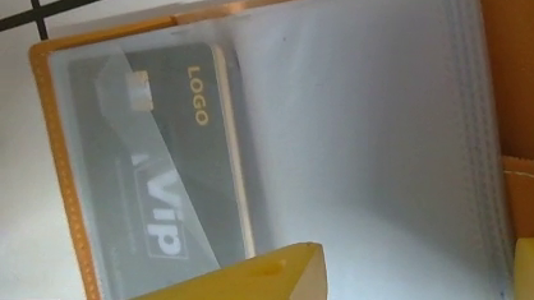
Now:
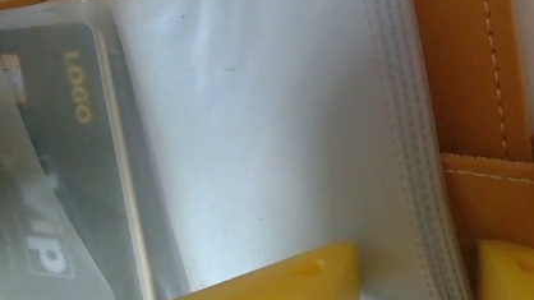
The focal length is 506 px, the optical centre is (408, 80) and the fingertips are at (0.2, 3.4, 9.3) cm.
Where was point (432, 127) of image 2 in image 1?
[495, 134]
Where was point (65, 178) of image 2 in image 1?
[183, 172]
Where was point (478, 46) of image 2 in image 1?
out of view
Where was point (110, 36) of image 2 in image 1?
[228, 52]
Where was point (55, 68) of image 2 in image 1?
[180, 80]
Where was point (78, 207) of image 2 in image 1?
[195, 196]
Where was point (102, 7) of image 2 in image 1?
[223, 28]
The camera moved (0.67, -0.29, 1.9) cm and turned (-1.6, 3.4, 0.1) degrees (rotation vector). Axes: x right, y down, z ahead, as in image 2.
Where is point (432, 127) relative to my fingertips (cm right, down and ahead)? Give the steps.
Same point in image 1: (495, 134)
Lens distortion: small
With the camera's turn undone = (495, 134) rotated by (1.6, -3.4, -0.1) degrees = (464, 119)
Shift in x = 464 - 432 = 32 px
Pixels from centre = 464 - 408 = 56 px
Depth = (focal length * move right - pixels from centre * move ahead) / shift = (506 * 0.67 - 56 * 1.9) / 32 = (339.02 - 106.4) / 32 = 232.62 / 32 = 7.3 cm
Right of the camera = (x - centre x) * depth / focal length = (432 - 408) * 7.3 / 506 = 0.3 cm
Down from the camera = (y - centre y) * depth / focal length = (127 - 80) * 7.3 / 506 = 0.7 cm
From the fingertips = (right, down, depth) - fingertips = (0.3, 0.7, 7.3) - (0.2, 3.4, 9.3) = (0.1, -2.7, -2.0) cm
Between the fingers? no
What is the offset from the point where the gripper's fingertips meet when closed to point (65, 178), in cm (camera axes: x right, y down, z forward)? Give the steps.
Same point in image 1: (183, 172)
Lens distortion: small
With the camera's turn undone = (183, 172) rotated by (1.6, -3.4, -0.1) degrees = (147, 160)
Shift in x = 147 - 65 = 82 px
Pixels from centre = 147 - 408 = -261 px
Depth = (focal length * move right - pixels from centre * move ahead) / shift = (506 * 0.67 - (-261) * 1.9) / 82 = (339.02 - (-495.9)) / 82 = 834.92 / 82 = 10.2 cm
Right of the camera = (x - centre x) * depth / focal length = (65 - 408) * 10.2 / 506 = -6.9 cm
Down from the camera = (y - centre y) * depth / focal length = (178 - 80) * 10.2 / 506 = 2.0 cm
From the fingertips = (right, down, depth) - fingertips = (-6.9, 2.0, 10.2) - (0.2, 3.4, 9.3) = (-7.1, -1.4, 0.9) cm
Between the fingers? no
